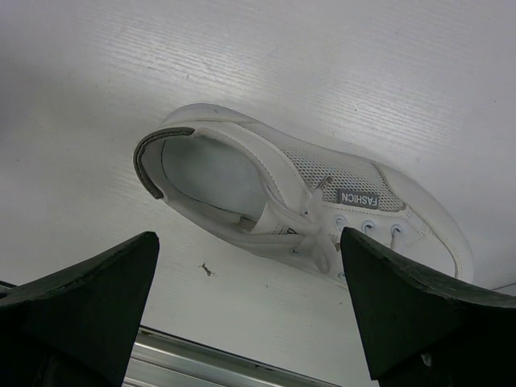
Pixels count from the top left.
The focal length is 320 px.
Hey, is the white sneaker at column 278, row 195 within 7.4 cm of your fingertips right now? yes
